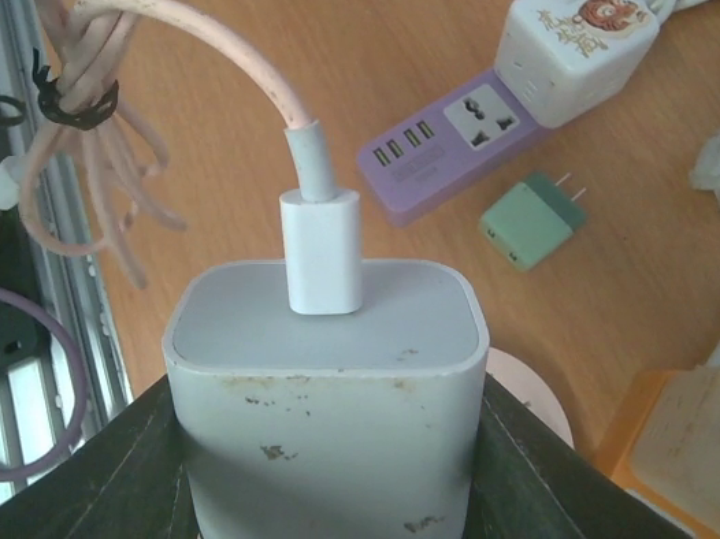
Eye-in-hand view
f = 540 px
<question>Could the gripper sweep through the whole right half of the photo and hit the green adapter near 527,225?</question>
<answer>yes</answer>
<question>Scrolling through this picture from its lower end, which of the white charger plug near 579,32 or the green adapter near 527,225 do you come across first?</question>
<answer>the green adapter</answer>
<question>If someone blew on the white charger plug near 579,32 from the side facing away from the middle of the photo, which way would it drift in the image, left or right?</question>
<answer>left</answer>
